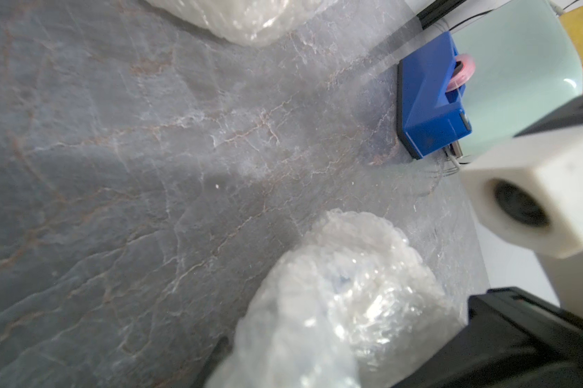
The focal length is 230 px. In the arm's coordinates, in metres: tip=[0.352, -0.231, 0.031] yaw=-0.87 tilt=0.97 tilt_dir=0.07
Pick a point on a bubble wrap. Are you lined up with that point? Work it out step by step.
Bubble wrap: at (318, 355)
Going straight down, the gripper lands at: (237, 331)
Gap right in the image: about -0.002 m
Gap up in the image: about 0.002 m
Image right, in the arm's axes = (cos(yaw), sin(yaw)) = (cos(-0.87), sin(-0.87)) = (0.645, -0.764)
Image up, in the arm's axes = (-sin(yaw), cos(yaw)) = (0.764, 0.645)
Move = gap right * image right + gap up * image up = -0.002 * (0.645, -0.764) + 0.002 * (0.764, 0.645) = (0.000, 0.003) m
Target = tip + move = (0.352, -0.231) + (0.000, 0.003) = (0.352, -0.228) m
Distance to move = sqrt(0.000^2 + 0.003^2) = 0.003 m
Lined up (within 0.02 m)? 0.003 < 0.02, so yes
